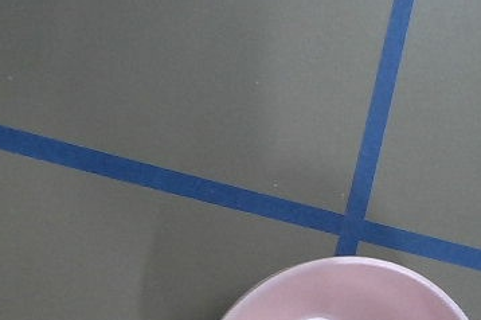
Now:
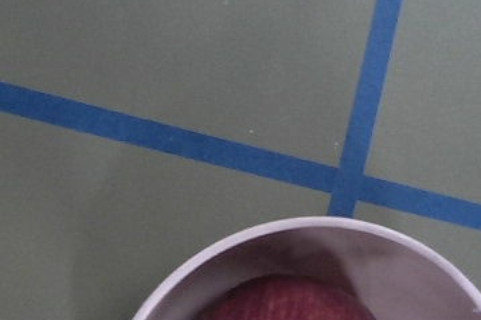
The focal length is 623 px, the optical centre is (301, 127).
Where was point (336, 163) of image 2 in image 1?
[343, 211]
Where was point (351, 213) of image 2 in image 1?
[354, 250]
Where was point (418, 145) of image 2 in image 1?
[409, 196]
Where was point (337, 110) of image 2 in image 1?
[344, 168]
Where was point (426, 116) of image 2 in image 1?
[415, 172]
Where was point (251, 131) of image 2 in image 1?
[276, 184]
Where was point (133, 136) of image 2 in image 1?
[182, 189]
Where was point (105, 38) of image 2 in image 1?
[161, 111]
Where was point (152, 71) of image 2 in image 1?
[197, 137]
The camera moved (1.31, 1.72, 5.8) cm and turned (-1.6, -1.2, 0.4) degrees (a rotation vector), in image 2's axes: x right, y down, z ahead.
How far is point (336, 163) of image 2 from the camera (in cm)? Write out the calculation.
Match in image 1: (343, 211)
Lens distortion: small
Without the rotation = (343, 211) rotated by (1.6, 1.2, -0.4) degrees = (356, 193)
Disparity in y = 193 - 163 = 30 px
Pixels from centre = 193 - 127 = 66 px
Depth = (focal length * move down - pixels from centre * move ahead) / disparity = (623 * 1.72 - 66 * 5.8) / 30 = (1071.56 - 382.8) / 30 = 688.76 / 30 = 23.0 cm
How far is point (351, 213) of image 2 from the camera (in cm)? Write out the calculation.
Match in image 1: (354, 250)
Lens distortion: small
Without the rotation = (354, 250) rotated by (1.6, 1.2, -0.4) degrees = (368, 232)
Disparity in y = 232 - 213 = 19 px
Pixels from centre = 232 - 127 = 105 px
Depth = (focal length * move down - pixels from centre * move ahead) / disparity = (623 * 1.72 - 105 * 5.8) / 19 = (1071.56 - 609) / 19 = 462.56 / 19 = 24.3 cm
